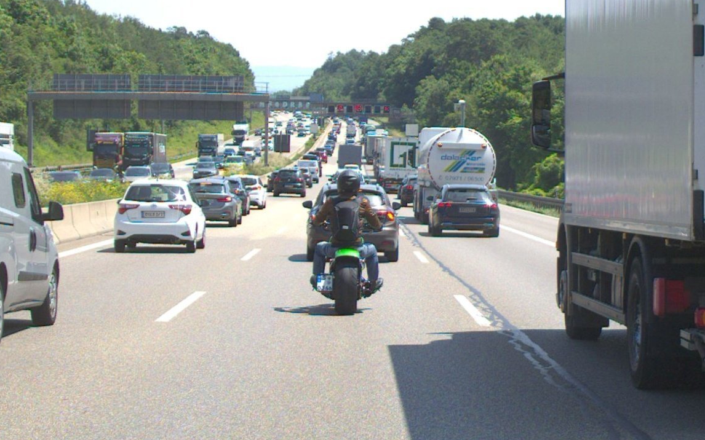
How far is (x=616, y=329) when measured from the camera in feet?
64.3

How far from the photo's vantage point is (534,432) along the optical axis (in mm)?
12900

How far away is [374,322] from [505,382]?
21.0 ft

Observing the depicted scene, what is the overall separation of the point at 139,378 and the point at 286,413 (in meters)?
2.45

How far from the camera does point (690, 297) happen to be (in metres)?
14.1

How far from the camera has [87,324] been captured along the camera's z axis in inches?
853

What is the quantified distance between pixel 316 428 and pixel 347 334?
24.8 ft

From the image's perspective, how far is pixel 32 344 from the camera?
1903 centimetres

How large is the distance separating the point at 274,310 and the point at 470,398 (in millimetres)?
9709

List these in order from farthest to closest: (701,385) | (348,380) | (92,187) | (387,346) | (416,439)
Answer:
1. (92,187)
2. (387,346)
3. (348,380)
4. (701,385)
5. (416,439)

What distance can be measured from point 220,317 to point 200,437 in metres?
10.6

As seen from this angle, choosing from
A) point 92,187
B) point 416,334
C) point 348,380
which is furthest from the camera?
point 92,187

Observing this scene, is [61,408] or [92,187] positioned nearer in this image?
[61,408]

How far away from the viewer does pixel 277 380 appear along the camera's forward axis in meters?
16.1

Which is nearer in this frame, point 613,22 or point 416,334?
point 613,22

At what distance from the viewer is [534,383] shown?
16170mm

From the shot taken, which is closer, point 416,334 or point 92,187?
point 416,334

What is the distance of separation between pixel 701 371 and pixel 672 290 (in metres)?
0.60

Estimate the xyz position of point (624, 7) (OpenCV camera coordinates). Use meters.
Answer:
(2.18, -1.70, 16.93)

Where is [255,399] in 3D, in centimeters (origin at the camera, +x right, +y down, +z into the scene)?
(-67, 124, 1471)

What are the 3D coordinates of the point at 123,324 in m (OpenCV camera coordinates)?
(-2.36, 1.06, 21.70)

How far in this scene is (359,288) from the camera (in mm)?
23398

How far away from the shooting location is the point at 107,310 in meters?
23.8
